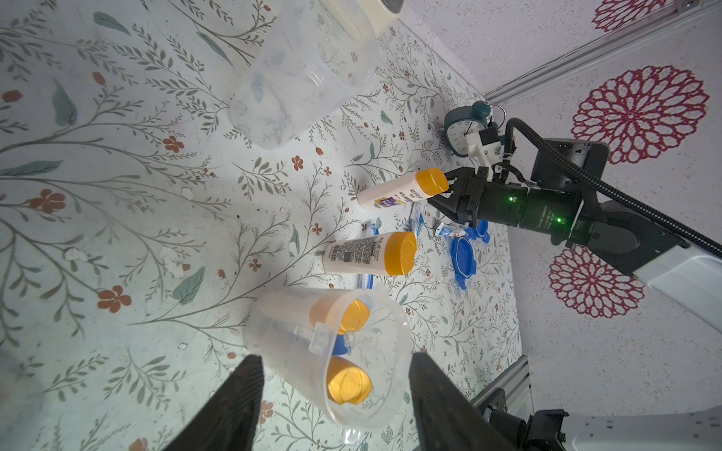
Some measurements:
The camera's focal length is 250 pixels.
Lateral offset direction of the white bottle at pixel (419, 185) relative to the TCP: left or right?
right
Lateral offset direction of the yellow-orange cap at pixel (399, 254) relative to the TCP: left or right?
right
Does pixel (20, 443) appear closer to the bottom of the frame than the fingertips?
yes
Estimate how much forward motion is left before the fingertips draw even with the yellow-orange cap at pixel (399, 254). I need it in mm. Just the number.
124
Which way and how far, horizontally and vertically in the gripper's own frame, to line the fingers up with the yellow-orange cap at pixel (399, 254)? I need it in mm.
right by 49, then down by 35
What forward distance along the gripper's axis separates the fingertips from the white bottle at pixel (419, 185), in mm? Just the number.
208
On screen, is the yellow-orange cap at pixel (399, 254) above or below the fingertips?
above
